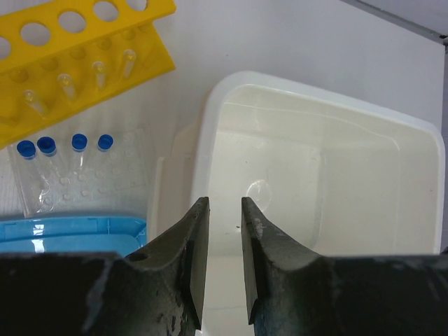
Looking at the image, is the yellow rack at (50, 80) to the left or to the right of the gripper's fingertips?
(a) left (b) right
(a)

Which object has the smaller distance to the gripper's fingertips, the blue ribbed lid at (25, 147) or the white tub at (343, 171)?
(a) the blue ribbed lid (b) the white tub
(a)

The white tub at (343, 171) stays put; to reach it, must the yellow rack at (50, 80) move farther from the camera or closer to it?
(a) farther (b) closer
(a)

